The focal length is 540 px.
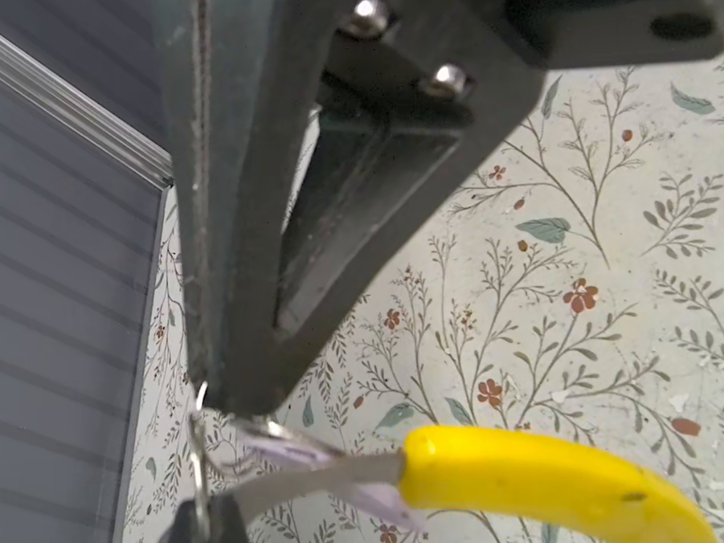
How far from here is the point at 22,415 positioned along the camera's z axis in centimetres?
51.2

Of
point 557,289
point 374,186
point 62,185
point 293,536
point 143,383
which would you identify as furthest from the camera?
point 62,185

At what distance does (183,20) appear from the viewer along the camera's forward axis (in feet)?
0.270

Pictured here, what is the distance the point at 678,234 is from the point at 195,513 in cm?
33.7

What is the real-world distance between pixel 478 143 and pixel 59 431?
1.936 ft

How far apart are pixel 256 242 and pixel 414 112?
0.041 m

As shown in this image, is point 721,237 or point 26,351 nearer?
point 721,237

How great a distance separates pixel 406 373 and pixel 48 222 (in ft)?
1.588

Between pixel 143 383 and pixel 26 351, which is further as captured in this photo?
pixel 143 383

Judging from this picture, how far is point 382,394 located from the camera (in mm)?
422

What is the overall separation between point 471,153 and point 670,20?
0.032m

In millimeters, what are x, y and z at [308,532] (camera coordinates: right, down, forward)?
(-43, 174, 411)

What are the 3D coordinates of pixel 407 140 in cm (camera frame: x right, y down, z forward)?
(0.8, -2.4, 10.9)

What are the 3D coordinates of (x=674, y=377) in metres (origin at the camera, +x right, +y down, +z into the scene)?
(0.148, 0.047, 0.333)

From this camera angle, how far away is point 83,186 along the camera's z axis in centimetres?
68.7

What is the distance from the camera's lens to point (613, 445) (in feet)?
1.100

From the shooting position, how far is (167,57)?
0.086m

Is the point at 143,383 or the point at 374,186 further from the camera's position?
the point at 143,383

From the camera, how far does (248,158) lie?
0.252ft

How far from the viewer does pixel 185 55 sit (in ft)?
0.271

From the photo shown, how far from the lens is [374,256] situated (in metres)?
0.104

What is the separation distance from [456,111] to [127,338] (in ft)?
2.164

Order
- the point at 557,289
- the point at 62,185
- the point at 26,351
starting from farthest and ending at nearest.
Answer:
the point at 62,185, the point at 26,351, the point at 557,289
